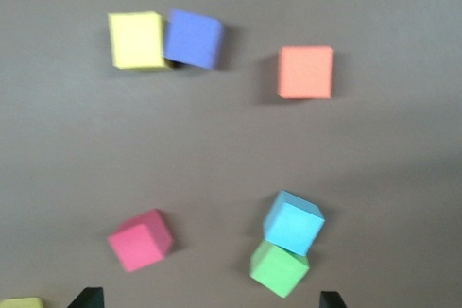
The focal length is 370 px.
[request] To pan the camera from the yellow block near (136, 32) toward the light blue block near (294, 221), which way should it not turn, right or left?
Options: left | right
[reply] left
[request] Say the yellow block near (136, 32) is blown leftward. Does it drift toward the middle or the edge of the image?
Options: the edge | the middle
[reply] the edge
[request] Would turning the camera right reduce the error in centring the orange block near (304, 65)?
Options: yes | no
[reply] yes
